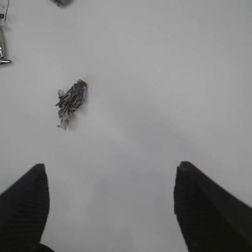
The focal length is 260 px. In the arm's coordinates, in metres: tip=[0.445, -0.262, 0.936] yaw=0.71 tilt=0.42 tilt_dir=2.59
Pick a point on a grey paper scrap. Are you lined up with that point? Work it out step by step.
Grey paper scrap: pixel (70, 101)
Spot straight below the gripper: (126, 135)
Gap right in the image ≈ -0.058 m
Gap up in the image ≈ 0.037 m
Image right, in the arm's axes = (cos(yaw), sin(yaw)) = (cos(0.71), sin(0.71)) = (0.758, 0.652)
Image up, in the arm's axes = (-sin(yaw), cos(yaw)) = (-0.652, 0.758)
Move = gap right × image right + gap up × image up = -0.058 × (0.758, 0.652) + 0.037 × (-0.652, 0.758) = (-0.068, -0.010) m
Target = tip + move = (0.445, -0.262) + (-0.068, -0.010) = (0.377, -0.272) m
Length of the move = √((-0.068)² + (-0.010)²) = 0.069 m
Lined up (within 0.02 m)? 0.069 ≥ 0.02, so no
